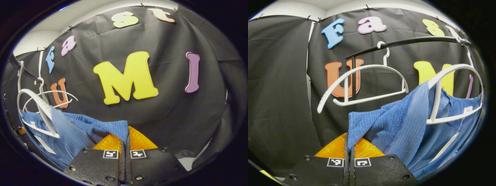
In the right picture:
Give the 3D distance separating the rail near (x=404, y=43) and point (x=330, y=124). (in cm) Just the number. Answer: 76.6
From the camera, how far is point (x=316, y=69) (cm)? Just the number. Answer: 58.2
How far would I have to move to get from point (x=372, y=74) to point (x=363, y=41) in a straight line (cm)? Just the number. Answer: 28.9
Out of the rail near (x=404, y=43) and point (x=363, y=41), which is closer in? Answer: rail near (x=404, y=43)
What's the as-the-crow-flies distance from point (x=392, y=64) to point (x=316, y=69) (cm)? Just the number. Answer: 54.8
